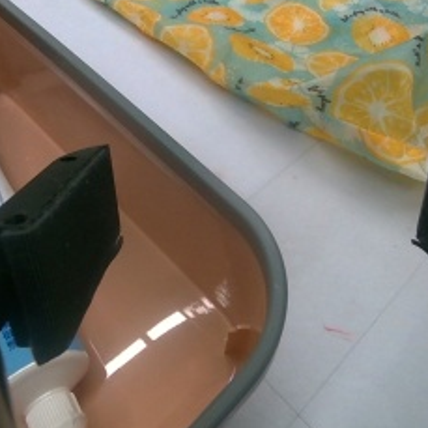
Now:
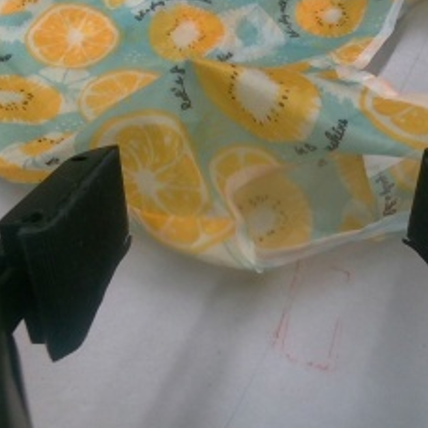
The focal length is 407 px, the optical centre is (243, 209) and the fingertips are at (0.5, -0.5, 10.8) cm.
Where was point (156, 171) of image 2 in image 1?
[387, 102]
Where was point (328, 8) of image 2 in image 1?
out of view
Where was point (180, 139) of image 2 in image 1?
[410, 84]
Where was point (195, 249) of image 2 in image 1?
[400, 163]
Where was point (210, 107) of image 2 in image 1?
out of view
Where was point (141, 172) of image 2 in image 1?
[374, 103]
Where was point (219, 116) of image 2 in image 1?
out of view
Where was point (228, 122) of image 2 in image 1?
out of view
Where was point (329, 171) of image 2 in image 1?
out of view
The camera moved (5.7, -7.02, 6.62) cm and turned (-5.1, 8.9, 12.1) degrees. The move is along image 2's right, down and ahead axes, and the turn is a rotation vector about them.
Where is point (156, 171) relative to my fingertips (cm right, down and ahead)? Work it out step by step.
Match in image 1: (387, 102)
Lens distortion: small
With the camera's turn undone = (387, 102) rotated by (5.1, -8.9, -12.1) degrees = (294, 46)
Parallax in x = 294 − 156 = 138 px
Pixels from centre = 294 − 243 = 51 px
Depth = (focal length × move right − pixels from centre × move ahead) ÷ parallax = (407 × 5.7 − 51 × 6.62) ÷ 138 = (2319.9 − 337.62) ÷ 138 = 1982.28 ÷ 138 = 14.4 cm
Right of the camera = (x − centre x) × depth ÷ focal length = (156 − 243) × 14.4 ÷ 407 = -3.1 cm
Down from the camera = (y − centre y) × depth ÷ focal length = (171 − 209) × 14.4 ÷ 407 = -1.3 cm
Offset = (right, down, depth) − fingertips = (-3.1, -1.3, 14.4) − (0.5, -0.5, 10.8) = (-3.6, -0.8, 3.6) cm
Between the fingers? no
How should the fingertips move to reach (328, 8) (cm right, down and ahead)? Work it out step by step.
Match in image 1: out of view, so can't triangulate
Depth ≈ 25.6 cm
Right of the camera ≈ 5.4 cm
Down from the camera ≈ -12.8 cm
Offset = (right, down, depth) − fingertips = (5.4, -12.8, 25.6) − (0.5, -0.5, 10.8) = (4.9, -12.3, 14.8) cm
Between the fingers? no
